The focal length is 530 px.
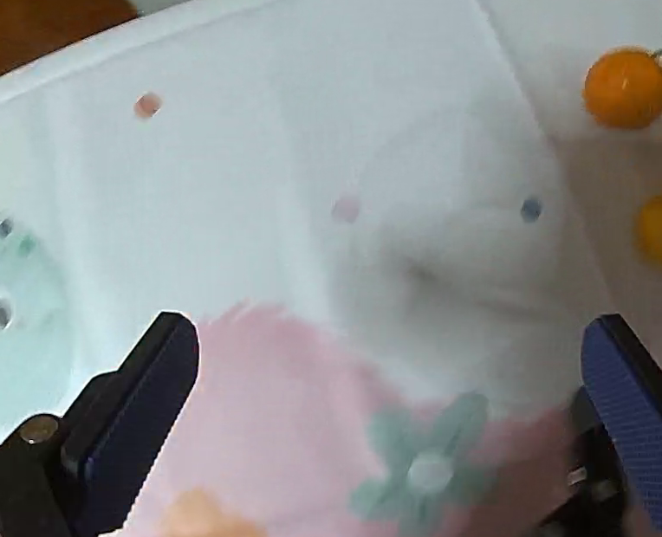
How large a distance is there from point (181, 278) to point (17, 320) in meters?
0.10

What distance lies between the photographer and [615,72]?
216 mm

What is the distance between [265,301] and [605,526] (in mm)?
168

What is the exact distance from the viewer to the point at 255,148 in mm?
250

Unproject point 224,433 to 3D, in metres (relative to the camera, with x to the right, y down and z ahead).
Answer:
(-0.050, 0.077, 0.238)

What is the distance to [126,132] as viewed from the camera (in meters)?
0.25

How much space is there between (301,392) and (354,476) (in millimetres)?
47

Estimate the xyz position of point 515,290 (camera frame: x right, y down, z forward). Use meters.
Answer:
(0.087, 0.012, 0.244)

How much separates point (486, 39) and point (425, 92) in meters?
0.05

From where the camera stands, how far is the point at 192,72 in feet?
0.83

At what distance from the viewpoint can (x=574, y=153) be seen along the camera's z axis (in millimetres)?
250

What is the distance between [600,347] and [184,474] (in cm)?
20.2

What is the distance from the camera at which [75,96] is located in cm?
25.2

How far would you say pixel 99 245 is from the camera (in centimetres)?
24.5

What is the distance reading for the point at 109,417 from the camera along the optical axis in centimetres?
8.2

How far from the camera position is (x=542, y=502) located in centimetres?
23.4

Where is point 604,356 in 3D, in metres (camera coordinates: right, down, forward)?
(0.054, 0.020, 0.097)

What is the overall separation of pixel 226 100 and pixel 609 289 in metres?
0.21
